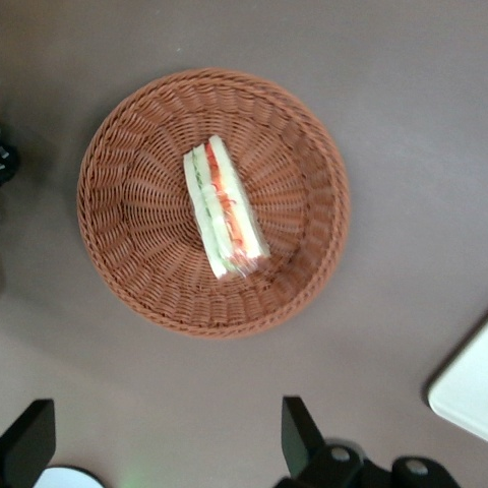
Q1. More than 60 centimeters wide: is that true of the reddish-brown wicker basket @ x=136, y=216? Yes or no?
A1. No.

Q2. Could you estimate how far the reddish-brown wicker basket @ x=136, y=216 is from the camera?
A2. I'd say 18.5 inches.

